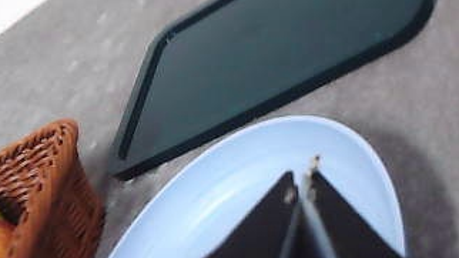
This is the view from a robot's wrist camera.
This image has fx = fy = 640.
Query: How far up or down in the gripper frame must the TCP shift to be aligned with the plate seen at (208, 220) in mm?
Result: 126 millimeters down
Query: How far does the plate seen at (208, 220) sit to either side of the jaws in mm?
Result: 49 millimeters to the left
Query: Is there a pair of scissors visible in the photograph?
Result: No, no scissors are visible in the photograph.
Query: Would a 480 millimeters advance of the TCP along its approach vector fall short of the tray seen at (284, 29)?
Result: no
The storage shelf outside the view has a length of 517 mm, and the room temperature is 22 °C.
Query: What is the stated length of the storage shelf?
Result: The stated length of the storage shelf is 517 mm.
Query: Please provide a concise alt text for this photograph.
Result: A robot gripper is positioned over a pale blue dish, with a dark tray and a brown woven basket nearby.
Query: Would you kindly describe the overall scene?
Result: The photograph shows a grey surface seen at a tilted angle from a camera mounted near a gripper, whose dark fingers enter from the bottom edge. A pale blue, rounded dish lies beneath the fingers, and a dark, flat, tray-like object with a raised rim lies beyond it. Part of a brown woven basket is visible at the left.
